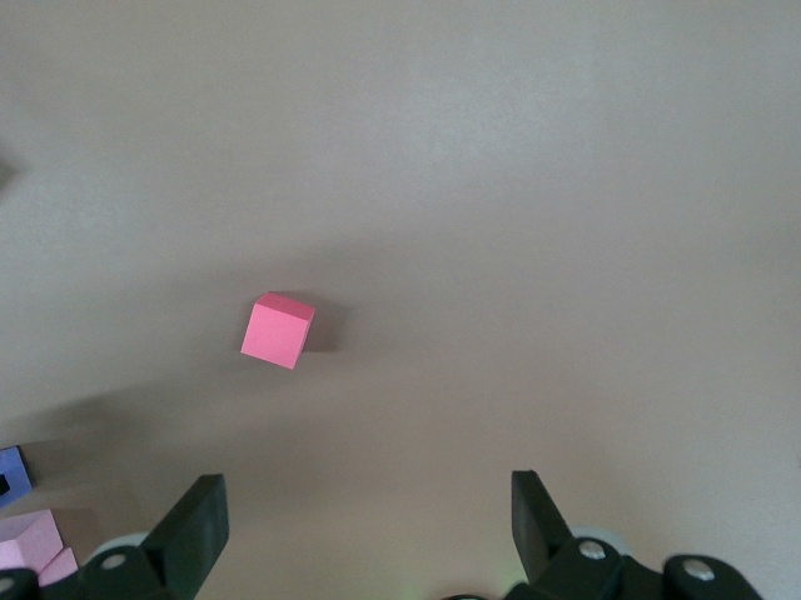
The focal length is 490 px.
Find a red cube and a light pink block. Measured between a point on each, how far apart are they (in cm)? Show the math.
Red cube: at (277, 330), depth: about 51.4 cm
Light pink block: at (31, 543), depth: about 59.6 cm
Gap across the image: about 42.3 cm
Depth gap = 59.6 - 51.4 = 8.2 cm
Total distance = sqrt(gap across the image^2 + depth gap^2) = sqrt(42.3^2 + 8.2^2) = 43.1 cm
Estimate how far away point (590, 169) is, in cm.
54.4
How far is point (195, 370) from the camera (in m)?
0.591
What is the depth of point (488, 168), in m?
0.542
